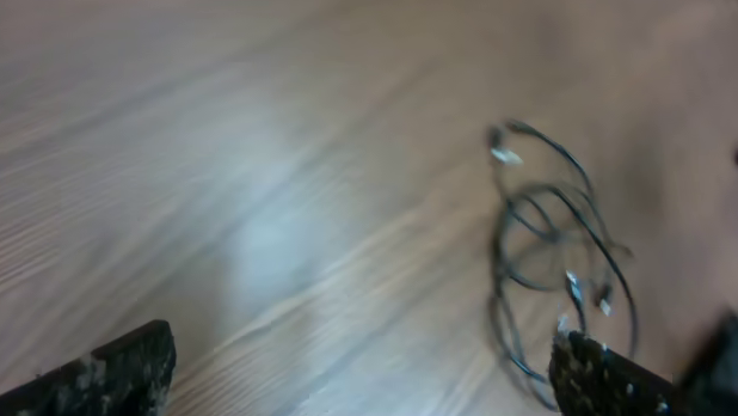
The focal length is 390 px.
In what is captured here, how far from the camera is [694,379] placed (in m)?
0.469

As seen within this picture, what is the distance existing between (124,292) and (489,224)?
13.54 inches

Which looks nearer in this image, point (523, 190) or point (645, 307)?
point (523, 190)

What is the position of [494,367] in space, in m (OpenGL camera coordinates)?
(0.128, -0.162, -0.394)

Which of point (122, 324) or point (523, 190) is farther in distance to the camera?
point (523, 190)

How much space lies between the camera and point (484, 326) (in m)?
0.397

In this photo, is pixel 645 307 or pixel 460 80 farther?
pixel 645 307

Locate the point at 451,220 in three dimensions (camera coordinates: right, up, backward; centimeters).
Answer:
(8.6, -1.3, -40.4)

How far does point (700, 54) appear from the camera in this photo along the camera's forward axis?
23.23 inches

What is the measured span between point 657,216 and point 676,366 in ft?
0.610

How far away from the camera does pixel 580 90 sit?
0.496 metres

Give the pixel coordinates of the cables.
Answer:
(558,231)

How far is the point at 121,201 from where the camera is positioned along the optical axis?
0.308m

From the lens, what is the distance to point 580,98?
492 mm

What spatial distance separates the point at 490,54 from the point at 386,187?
215 mm

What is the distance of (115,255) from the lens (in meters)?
0.301

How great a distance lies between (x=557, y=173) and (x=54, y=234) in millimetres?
496

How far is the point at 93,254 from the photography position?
0.297 m
